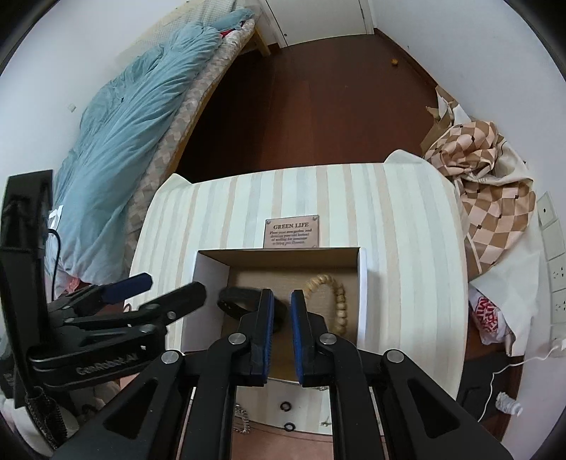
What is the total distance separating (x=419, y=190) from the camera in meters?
0.239

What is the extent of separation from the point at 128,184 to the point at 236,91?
1.362 metres

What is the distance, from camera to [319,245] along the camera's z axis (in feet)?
0.862

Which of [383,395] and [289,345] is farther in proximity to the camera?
[289,345]

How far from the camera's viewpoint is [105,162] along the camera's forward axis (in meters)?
0.373

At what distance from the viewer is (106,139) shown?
16.78 inches

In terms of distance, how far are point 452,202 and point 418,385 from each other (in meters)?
0.268

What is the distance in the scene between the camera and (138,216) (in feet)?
1.546

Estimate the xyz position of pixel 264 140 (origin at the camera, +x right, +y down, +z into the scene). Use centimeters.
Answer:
(-8.8, -50.2, 101.5)

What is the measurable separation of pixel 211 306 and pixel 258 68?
1.926 metres

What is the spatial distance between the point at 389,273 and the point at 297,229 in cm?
12.6

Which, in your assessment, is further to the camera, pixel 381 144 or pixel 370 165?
pixel 381 144

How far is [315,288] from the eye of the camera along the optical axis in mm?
241

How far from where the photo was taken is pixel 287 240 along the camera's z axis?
0.919 feet

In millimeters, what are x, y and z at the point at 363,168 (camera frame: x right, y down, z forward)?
(113, -100, 276)

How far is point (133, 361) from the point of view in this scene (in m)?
0.079

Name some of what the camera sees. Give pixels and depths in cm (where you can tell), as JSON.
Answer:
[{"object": "wooden bead bracelet", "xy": [338, 301]}, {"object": "open cardboard box", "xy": [209, 269], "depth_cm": 24.9}, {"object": "black band", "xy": [234, 303]}, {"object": "blue duvet", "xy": [134, 142], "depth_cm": 42.4}, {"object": "silver chain", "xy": [242, 419]}]

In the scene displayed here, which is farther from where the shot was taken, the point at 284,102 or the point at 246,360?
the point at 284,102
